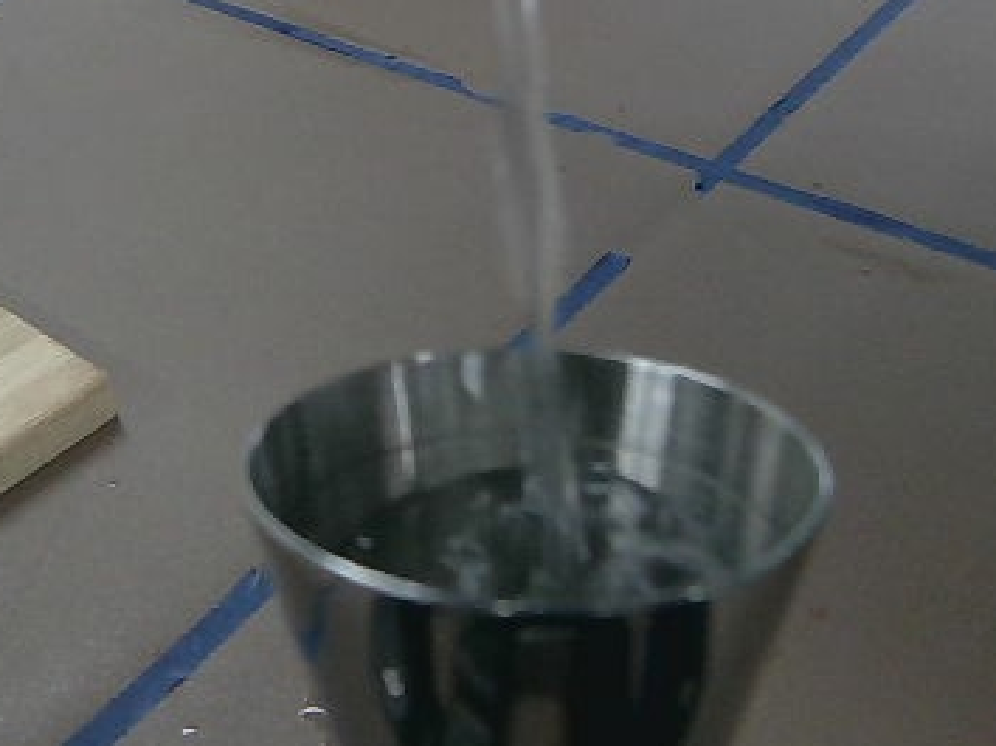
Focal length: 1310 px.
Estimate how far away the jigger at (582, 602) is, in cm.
9.9
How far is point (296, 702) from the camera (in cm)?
32.9
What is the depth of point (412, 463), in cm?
13.1
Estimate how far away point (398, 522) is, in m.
0.128
